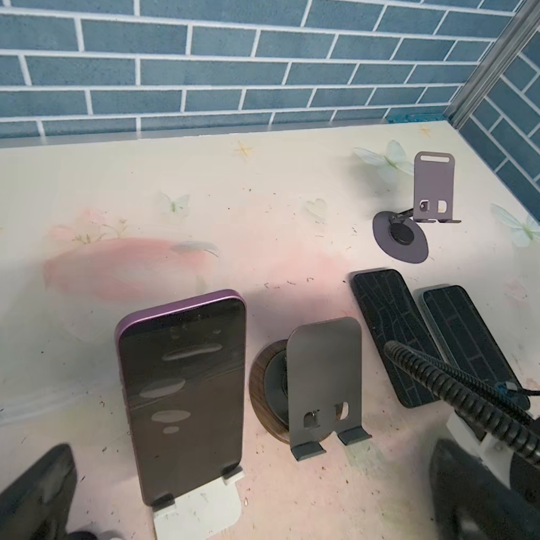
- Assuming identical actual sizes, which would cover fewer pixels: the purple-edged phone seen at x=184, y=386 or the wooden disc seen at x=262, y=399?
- the wooden disc
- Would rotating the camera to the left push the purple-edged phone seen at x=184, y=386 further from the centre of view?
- no
